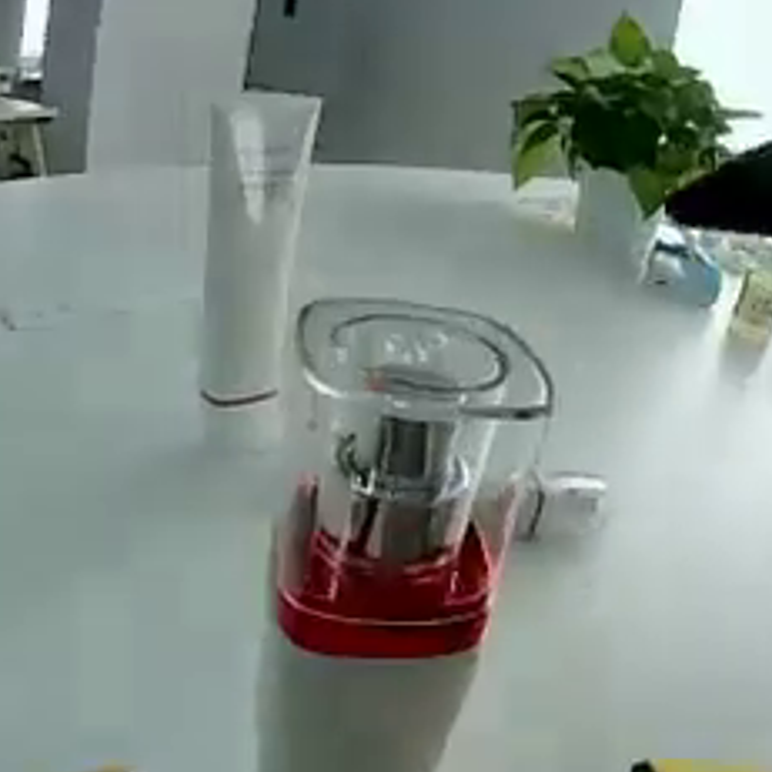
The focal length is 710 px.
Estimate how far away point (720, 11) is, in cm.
190.7
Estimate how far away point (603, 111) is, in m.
0.920
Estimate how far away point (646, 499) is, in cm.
40.2
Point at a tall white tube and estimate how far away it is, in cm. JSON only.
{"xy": [265, 128], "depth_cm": 29.3}
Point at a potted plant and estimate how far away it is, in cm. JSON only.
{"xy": [629, 125], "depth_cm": 91.4}
